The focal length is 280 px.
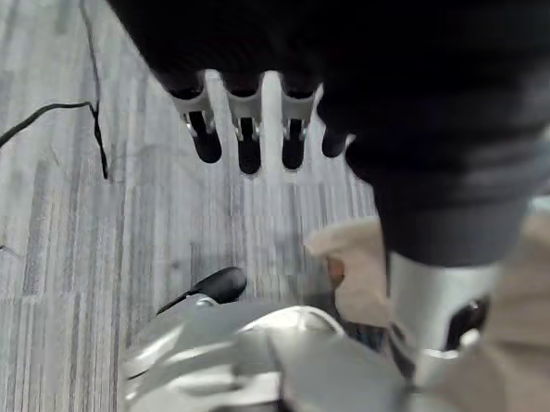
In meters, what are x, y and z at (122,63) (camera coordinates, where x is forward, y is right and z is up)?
(0.670, -0.363, 0.340)

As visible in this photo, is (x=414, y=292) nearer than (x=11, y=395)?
Yes

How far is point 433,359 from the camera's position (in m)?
0.084

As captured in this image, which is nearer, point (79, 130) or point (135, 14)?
point (135, 14)

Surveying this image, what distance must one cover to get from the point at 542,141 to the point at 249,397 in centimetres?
17.7

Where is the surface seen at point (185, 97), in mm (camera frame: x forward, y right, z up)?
(117, -37, 45)

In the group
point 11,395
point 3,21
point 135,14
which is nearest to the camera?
point 135,14

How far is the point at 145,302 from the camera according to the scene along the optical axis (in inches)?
21.91

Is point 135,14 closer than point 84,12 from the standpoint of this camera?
Yes

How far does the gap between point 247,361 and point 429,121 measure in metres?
0.178

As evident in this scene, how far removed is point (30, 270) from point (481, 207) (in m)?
0.724

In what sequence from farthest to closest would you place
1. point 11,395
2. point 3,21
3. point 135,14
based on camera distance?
1. point 3,21
2. point 11,395
3. point 135,14

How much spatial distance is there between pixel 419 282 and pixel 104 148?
2.292ft

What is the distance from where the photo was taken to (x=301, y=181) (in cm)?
66.3

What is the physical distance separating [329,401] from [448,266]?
0.107m

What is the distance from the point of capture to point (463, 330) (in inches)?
3.04

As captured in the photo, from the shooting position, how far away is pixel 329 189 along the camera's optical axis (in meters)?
0.668

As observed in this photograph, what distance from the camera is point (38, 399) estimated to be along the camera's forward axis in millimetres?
498

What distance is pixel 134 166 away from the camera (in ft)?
2.022

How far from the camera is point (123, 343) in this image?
1.753 ft

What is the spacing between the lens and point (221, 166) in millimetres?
644

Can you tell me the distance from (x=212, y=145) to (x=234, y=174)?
1.591 feet

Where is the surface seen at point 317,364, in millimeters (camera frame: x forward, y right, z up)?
(162, 25, -92)
